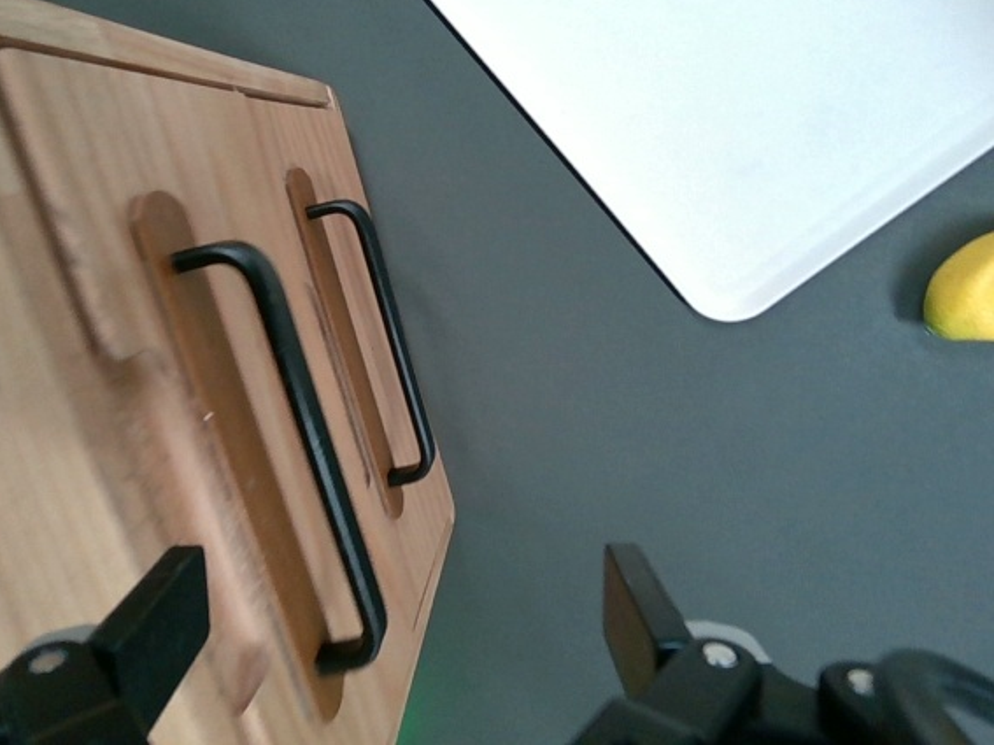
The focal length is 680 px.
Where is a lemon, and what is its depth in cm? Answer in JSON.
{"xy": [961, 288], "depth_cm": 40.1}
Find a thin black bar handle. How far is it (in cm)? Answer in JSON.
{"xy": [340, 656], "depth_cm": 25.4}
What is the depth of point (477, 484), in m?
0.532
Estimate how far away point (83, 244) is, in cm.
18.9
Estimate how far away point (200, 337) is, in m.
0.231
